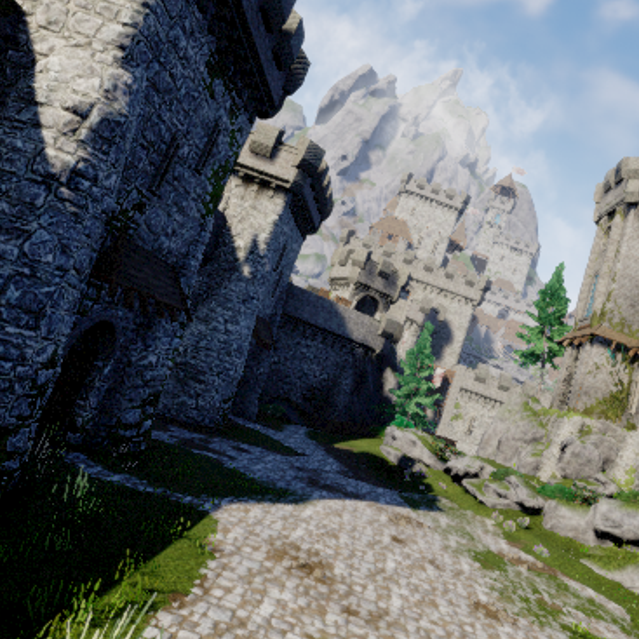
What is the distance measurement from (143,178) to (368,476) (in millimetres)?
22288

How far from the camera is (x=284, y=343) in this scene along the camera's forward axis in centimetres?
4939

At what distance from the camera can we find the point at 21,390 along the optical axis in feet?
43.5

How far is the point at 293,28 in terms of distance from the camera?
2041 cm

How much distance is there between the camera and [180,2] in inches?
572

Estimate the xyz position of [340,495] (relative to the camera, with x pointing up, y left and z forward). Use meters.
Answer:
(-7.10, -1.06, 24.16)

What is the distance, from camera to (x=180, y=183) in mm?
18933

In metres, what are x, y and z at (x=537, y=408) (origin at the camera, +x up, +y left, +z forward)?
(-7.39, -18.54, 46.08)

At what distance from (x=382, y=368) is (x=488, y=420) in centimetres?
2030

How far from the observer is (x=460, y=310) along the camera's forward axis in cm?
7443

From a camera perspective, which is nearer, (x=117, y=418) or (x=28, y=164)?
(x=28, y=164)

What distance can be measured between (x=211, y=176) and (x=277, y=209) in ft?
40.4

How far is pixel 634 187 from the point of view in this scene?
38.3 meters

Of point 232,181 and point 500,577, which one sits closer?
point 500,577

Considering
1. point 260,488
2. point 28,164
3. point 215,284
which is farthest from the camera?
point 215,284

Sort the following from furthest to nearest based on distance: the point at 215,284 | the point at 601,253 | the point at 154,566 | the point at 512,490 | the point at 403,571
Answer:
the point at 601,253, the point at 215,284, the point at 512,490, the point at 403,571, the point at 154,566

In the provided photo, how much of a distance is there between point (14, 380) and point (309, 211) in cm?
2702

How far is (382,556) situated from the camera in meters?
17.3

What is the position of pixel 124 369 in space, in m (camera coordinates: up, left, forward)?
(-1.55, 6.41, 20.48)

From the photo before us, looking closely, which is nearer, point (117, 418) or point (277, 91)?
point (117, 418)

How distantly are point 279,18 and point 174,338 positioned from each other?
1222cm

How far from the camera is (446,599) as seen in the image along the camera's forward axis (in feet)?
50.2

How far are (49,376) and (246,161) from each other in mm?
22065
